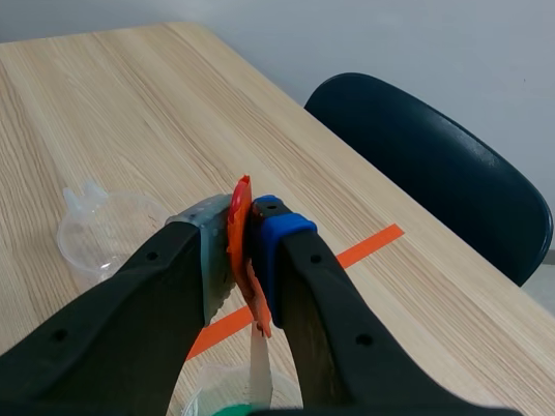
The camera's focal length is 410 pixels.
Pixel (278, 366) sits 15 inches from the camera.
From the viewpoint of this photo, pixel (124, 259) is 17 inches away.
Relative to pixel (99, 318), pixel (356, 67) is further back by 34 inches.
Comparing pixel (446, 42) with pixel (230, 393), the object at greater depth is pixel (446, 42).
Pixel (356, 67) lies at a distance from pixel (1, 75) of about 28 inches.
